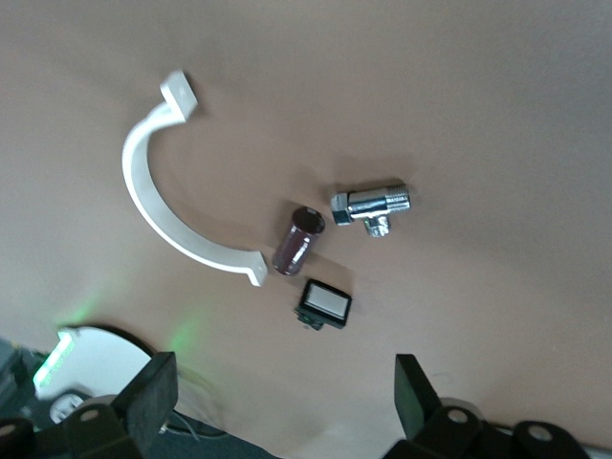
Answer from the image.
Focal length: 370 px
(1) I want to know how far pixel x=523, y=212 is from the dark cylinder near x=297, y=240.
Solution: approx. 17.2 centimetres
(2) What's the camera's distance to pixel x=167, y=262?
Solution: approx. 41.3 centimetres
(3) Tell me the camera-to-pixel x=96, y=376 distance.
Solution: approx. 51.7 centimetres
